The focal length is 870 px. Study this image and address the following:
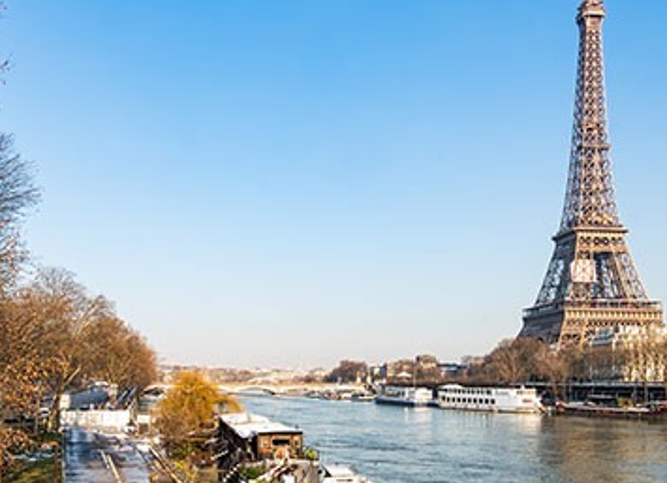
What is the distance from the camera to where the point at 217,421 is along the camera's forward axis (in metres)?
71.4

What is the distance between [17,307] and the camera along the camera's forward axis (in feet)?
188

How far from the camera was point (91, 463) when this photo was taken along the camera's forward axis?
57.4 metres

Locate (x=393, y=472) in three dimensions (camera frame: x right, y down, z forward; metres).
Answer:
(4.06, 15.68, 58.05)

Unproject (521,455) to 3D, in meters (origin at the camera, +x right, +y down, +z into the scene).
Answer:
(15.30, 17.52, 70.42)

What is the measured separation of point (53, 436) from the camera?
70.1 meters

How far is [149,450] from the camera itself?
2633 inches

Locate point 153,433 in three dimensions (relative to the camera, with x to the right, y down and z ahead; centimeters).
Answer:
(-1648, 1752, 7770)

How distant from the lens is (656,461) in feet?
214

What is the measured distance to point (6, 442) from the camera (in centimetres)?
2408

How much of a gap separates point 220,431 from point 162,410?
594 cm

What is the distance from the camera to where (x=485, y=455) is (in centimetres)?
7080

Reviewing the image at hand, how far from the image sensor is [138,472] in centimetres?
5371

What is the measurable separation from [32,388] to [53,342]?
44.7m
